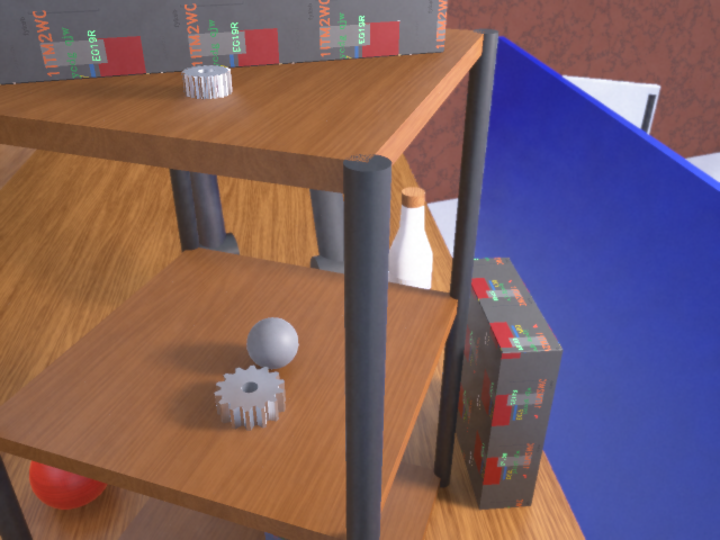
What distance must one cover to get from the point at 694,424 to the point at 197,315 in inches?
34.18

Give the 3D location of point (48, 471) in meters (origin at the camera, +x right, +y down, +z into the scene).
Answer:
(-0.312, 0.203, 0.657)

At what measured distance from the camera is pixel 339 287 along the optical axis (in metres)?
0.615

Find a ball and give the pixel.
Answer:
[272,343]

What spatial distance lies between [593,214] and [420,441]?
0.800 metres

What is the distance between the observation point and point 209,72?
33.2 cm

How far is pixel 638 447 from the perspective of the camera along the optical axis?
4.085 feet

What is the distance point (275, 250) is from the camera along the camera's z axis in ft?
3.898

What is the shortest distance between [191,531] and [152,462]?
267 millimetres

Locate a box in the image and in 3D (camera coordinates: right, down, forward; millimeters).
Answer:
[505, 386], at (136, 109, 611)

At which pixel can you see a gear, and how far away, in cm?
[250,397], 45.6 cm

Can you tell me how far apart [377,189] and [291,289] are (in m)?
0.368

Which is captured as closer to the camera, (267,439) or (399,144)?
(399,144)

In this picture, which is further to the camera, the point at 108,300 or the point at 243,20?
the point at 108,300

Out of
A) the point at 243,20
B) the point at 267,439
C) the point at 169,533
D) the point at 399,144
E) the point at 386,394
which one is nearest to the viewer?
the point at 399,144

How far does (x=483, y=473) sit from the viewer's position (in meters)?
0.674

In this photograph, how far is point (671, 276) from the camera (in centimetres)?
110.7

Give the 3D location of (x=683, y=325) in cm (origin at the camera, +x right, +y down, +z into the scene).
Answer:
(53.3, 9.2, 107.9)

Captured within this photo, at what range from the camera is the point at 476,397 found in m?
0.688

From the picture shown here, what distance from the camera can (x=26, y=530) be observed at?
508mm
